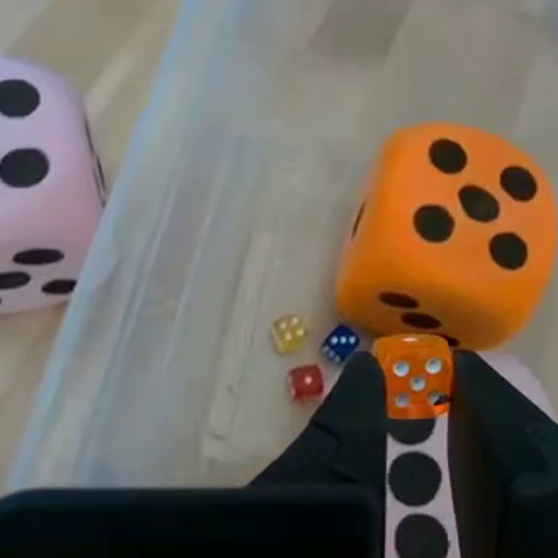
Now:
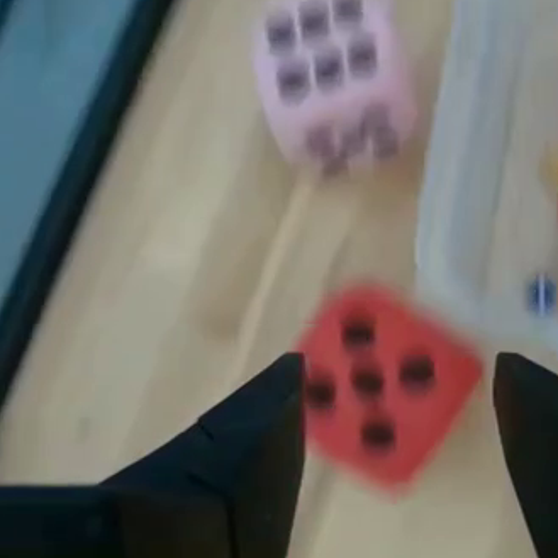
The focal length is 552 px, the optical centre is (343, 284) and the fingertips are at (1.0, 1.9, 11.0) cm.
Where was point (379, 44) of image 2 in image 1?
[54, 156]
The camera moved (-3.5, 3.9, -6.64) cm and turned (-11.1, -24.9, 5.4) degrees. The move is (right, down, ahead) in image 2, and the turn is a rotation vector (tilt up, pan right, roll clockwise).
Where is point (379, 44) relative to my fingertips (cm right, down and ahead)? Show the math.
Same point in image 1: (54, 156)
Lens distortion: small
With the camera's turn undone = (54, 156) rotated by (11.1, 24.9, -5.4) degrees = (294, 75)
Shift in x = 294 − 379 = -85 px
Pixels from centre = 294 − 343 = -49 px
Depth = (focal length × move right − pixels from centre × move ahead) ÷ shift = (552 × (-3.5) − (-49) × (-6.64)) ÷ (-85) = (-1932 − 325.36) ÷ (-85) = -2257.36 ÷ (-85) = 26.6 cm
Right of the camera = (x − centre x) × depth ÷ focal length = (379 − 343) × 26.6 ÷ 552 = 1.7 cm
Down from the camera = (y − centre y) × depth ÷ focal length = (44 − 284) × 26.6 ÷ 552 = -11.6 cm
Offset = (right, down, depth) − fingertips = (1.7, -11.6, 26.6) − (1.0, 1.9, 11.0) = (0.7, -13.5, 15.6) cm
Between the fingers? no
